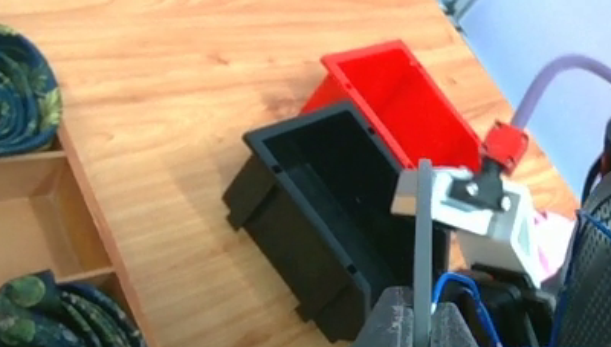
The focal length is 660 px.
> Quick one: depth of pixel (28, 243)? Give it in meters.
approximately 0.449 meters
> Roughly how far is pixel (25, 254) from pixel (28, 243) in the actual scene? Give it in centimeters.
approximately 0.8 centimeters
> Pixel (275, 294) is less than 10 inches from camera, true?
nope
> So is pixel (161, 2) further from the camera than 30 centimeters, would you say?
yep
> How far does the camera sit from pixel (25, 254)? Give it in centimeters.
approximately 44.5 centimeters
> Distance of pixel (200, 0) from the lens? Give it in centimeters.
approximately 67.6 centimeters
